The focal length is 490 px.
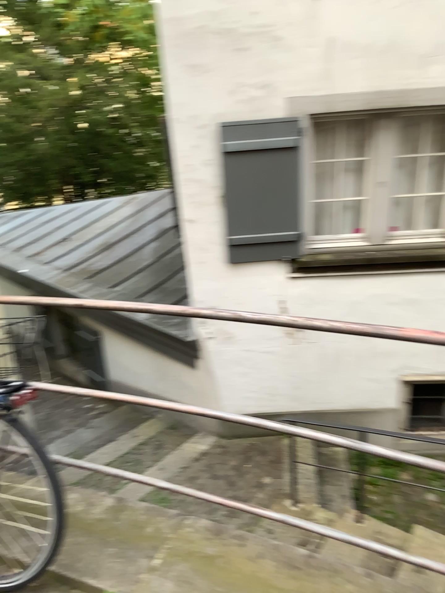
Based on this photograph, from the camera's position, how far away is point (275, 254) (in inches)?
174

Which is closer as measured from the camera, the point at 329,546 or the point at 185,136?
the point at 329,546

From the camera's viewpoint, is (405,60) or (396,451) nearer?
(396,451)

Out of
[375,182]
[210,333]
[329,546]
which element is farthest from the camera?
[210,333]

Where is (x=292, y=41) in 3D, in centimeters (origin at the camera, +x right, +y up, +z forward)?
(53, 196, 380)

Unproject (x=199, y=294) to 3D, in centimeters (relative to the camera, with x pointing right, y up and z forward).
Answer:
(-23, 1, 462)

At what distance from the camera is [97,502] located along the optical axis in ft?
6.61

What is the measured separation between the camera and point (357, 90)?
390 cm

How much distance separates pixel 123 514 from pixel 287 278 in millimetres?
2963

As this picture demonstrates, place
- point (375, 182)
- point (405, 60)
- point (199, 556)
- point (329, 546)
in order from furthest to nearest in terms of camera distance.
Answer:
1. point (375, 182)
2. point (405, 60)
3. point (199, 556)
4. point (329, 546)

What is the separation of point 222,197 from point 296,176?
2.13 feet

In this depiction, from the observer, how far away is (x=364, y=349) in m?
4.62

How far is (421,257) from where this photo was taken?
14.7ft

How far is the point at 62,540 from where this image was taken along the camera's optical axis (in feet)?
5.97

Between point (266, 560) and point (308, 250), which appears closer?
point (266, 560)

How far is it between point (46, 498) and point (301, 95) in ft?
11.1

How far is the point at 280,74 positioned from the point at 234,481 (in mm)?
3498

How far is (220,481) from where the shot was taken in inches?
175

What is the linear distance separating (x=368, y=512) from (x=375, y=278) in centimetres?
199

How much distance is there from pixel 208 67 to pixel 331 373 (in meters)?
2.97

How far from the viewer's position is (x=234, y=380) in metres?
4.93

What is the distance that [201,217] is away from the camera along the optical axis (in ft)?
14.1

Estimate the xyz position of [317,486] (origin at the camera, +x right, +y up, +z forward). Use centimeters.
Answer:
(85, -174, 445)
